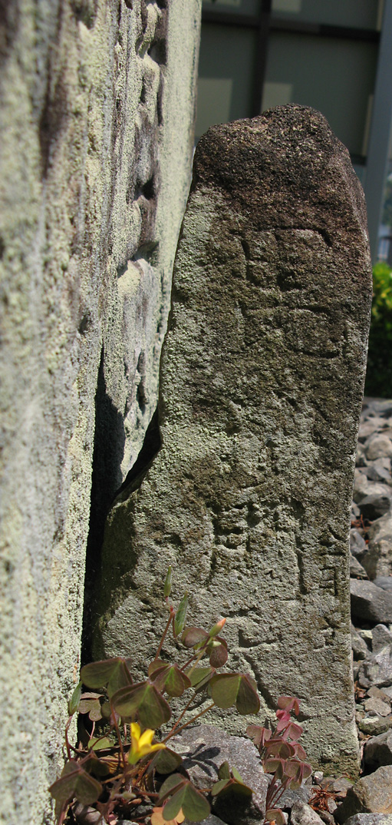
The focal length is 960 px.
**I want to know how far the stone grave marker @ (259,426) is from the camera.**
31.4 centimetres

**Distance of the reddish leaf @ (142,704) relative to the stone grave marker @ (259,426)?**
9.9 centimetres

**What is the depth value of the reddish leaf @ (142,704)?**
25.9 centimetres

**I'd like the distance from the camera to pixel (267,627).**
32.5 centimetres

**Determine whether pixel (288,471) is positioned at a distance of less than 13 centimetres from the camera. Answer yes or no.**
no

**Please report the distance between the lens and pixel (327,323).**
31.1 centimetres

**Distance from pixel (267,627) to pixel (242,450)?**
6.2 centimetres

